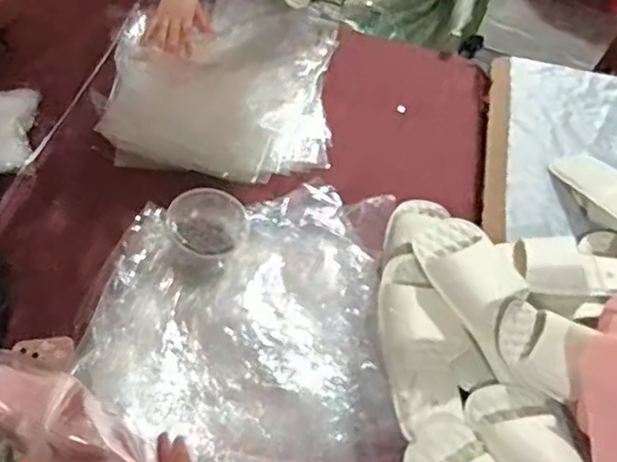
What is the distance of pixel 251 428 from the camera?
0.72 m

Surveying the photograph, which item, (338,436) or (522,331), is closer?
(338,436)

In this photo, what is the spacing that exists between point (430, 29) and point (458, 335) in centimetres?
100.7

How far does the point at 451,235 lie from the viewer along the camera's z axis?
888 mm

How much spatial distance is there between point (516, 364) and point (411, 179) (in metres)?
0.34

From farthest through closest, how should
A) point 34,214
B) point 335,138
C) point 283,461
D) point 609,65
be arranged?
point 609,65, point 335,138, point 34,214, point 283,461

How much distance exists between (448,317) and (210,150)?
474 millimetres

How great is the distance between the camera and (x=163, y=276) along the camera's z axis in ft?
2.67

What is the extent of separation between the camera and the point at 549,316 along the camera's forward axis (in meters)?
0.87

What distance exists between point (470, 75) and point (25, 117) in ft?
2.63

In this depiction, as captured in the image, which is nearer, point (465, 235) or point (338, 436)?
point (338, 436)

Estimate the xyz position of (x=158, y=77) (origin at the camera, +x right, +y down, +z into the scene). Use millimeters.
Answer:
(-258, -263, 1005)

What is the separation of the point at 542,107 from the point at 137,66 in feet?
2.34

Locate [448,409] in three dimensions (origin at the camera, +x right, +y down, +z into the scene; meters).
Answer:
(0.173, 0.231, 0.838)

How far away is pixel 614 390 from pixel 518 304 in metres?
0.14

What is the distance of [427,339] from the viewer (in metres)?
0.84

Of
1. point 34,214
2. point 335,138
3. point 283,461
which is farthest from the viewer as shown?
point 335,138

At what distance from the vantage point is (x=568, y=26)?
2268 mm

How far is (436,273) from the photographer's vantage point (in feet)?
2.84

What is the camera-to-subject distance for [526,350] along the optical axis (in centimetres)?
84.6

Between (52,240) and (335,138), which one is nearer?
(52,240)

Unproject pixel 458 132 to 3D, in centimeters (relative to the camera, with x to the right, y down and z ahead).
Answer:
(24.8, -17.1, 112.1)

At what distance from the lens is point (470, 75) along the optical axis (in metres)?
1.20
